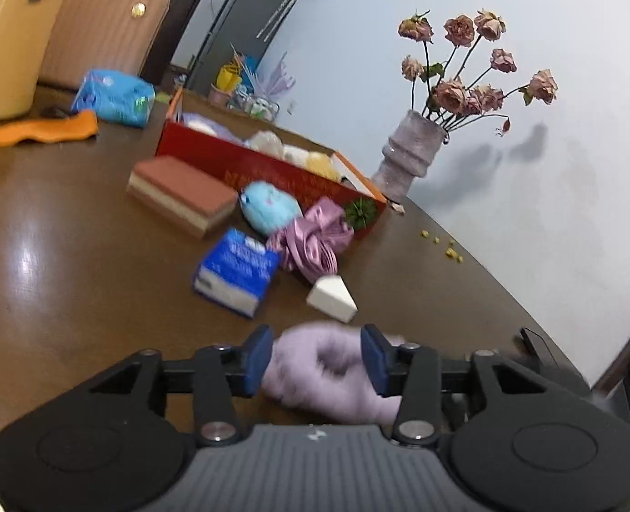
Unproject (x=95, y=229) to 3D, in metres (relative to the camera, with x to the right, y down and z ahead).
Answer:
(-0.181, -0.021, 0.237)

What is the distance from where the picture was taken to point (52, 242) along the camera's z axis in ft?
0.652

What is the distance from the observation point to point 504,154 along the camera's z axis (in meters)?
0.816

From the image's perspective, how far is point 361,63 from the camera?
4.855 feet

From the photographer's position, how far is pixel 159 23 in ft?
1.498

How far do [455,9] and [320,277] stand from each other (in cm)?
133.2

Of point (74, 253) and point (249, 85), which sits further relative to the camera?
point (249, 85)

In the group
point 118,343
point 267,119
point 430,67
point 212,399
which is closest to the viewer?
point 212,399

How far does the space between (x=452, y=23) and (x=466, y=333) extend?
62.1 centimetres

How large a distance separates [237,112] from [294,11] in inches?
103.23

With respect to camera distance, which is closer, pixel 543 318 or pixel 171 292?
pixel 171 292

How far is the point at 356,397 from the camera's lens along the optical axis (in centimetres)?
17.3

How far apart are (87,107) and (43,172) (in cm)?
20.7

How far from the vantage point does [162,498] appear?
0.041 meters

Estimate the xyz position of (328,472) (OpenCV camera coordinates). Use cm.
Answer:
(0.2, 3.7, 5.0)

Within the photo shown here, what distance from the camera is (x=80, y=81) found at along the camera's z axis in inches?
17.09

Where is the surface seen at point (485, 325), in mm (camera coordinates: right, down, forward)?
(274, 113, 492)

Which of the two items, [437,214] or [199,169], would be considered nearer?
[199,169]

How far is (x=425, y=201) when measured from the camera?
104.6 cm

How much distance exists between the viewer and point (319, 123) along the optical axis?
1691mm

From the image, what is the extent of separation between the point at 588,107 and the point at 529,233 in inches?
15.28

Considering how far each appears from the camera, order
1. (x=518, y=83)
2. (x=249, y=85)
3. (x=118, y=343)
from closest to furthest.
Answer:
(x=118, y=343)
(x=518, y=83)
(x=249, y=85)

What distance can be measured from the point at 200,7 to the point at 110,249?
15.700ft
